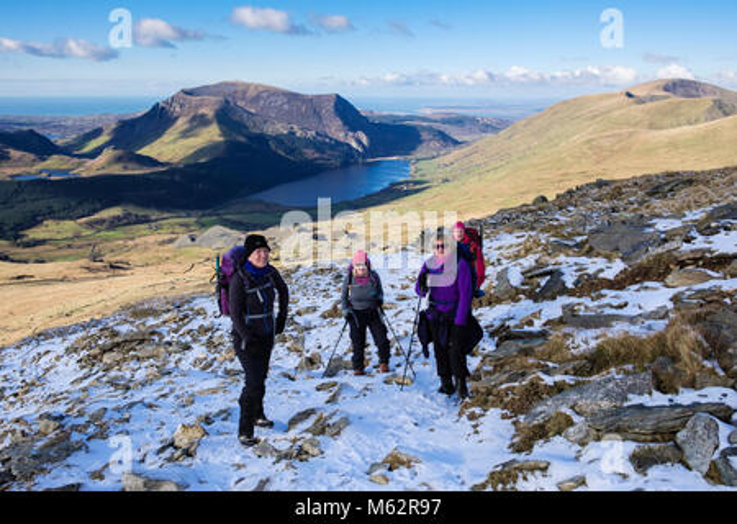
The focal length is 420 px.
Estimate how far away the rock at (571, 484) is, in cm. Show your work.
Edge pixels: (557, 488), (586, 479)
Actual span ≈ 37.1 cm
Span in the image = √((586 − 557)² + (488 − 479)²) = 30 px
Distance = focal length × actual span / span in the image = 420 × 37.1 / 30 = 519.4 cm
